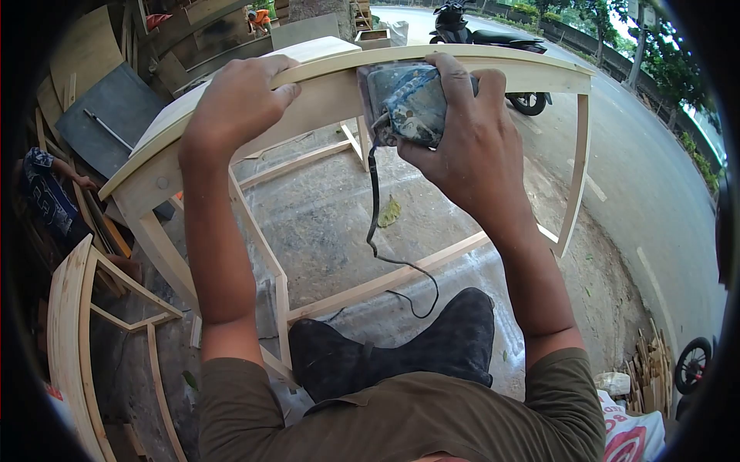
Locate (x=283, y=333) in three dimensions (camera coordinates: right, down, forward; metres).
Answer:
(-0.306, 0.356, 0.717)

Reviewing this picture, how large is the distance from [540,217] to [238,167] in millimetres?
2021

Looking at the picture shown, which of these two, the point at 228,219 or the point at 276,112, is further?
the point at 228,219

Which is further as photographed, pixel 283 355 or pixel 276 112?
pixel 283 355

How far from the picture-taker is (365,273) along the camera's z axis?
3.376 ft

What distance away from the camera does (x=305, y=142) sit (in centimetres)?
159.0

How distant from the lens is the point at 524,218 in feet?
0.622

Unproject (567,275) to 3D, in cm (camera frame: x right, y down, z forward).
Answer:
(101.2, 23.7, 90.5)

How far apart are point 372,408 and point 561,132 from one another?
2607 mm

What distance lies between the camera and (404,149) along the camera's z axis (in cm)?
21.0

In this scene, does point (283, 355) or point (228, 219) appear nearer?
point (228, 219)

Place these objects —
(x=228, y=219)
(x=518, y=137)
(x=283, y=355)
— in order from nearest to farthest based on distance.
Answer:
(x=518, y=137) → (x=228, y=219) → (x=283, y=355)

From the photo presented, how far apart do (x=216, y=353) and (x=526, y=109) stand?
245.3 centimetres

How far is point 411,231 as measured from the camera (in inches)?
44.19

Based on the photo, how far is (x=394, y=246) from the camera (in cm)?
107.9

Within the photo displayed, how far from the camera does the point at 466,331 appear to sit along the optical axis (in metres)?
0.588

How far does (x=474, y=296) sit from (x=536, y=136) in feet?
5.589

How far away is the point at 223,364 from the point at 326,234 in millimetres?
952

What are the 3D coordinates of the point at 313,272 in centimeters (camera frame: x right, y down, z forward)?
(-26.9, 19.5, 104.2)

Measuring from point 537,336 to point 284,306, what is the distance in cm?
82.7

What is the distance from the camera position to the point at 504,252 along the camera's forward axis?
21.4 centimetres

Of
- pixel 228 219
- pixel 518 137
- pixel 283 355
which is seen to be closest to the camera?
pixel 518 137

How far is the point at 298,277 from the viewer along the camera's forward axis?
1.030 m
